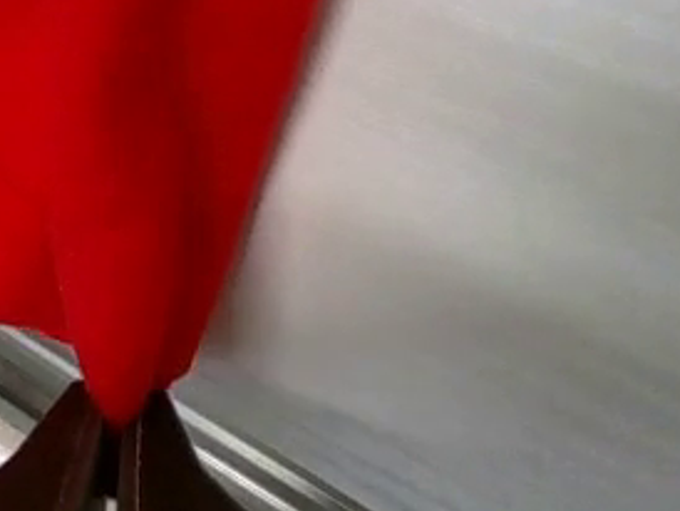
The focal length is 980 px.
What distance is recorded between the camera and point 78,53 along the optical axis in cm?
12.1

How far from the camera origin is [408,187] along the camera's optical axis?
0.120 m

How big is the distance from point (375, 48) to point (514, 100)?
17 mm

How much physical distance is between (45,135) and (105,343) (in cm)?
3.1

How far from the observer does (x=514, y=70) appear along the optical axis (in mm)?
107

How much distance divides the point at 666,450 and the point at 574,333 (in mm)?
17

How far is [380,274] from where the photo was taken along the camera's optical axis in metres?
0.128

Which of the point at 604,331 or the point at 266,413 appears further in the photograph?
the point at 266,413

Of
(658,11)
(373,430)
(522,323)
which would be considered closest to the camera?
(658,11)

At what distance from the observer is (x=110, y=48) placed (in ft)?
0.394

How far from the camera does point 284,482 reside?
0.156 m

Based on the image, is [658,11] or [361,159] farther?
[361,159]

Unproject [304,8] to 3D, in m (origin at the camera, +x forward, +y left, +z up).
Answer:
(0.115, 0.004, 0.029)

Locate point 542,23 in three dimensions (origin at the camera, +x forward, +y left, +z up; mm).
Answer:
(104, -20, 23)

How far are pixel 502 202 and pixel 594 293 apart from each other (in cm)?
1.4

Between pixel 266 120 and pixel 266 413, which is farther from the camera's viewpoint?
pixel 266 413

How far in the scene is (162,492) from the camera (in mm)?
97

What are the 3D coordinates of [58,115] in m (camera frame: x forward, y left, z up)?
(0.128, 0.038, 0.019)

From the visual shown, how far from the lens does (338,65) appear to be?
0.117m

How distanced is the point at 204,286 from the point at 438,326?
0.109ft

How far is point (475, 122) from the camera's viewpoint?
112 mm

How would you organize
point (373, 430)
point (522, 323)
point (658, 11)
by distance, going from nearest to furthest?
point (658, 11) → point (522, 323) → point (373, 430)

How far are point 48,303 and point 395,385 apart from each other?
5.8 centimetres
